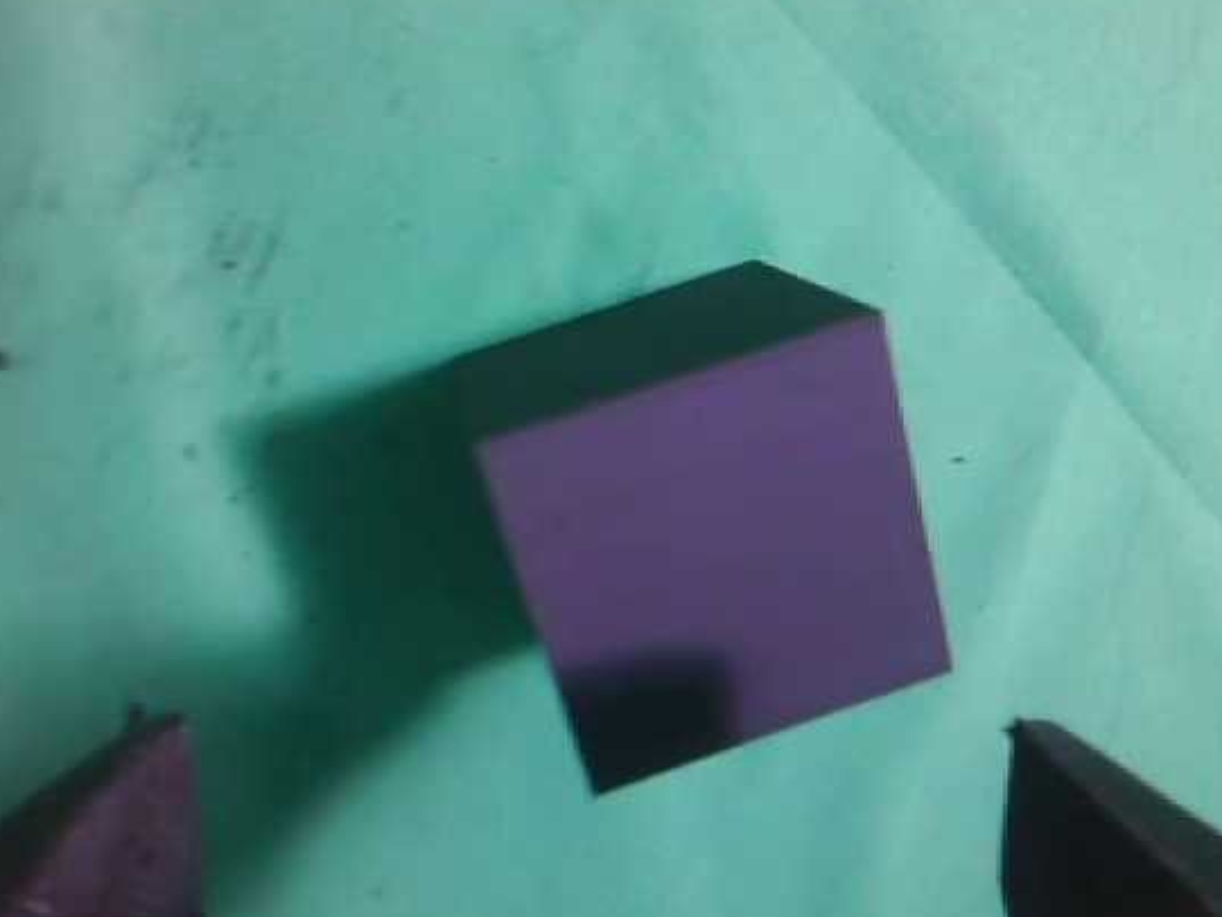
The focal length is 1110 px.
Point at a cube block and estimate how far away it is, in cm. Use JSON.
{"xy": [717, 536], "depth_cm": 15.7}
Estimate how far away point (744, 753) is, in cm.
23.4
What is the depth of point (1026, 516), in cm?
23.1
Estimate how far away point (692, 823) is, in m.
0.24
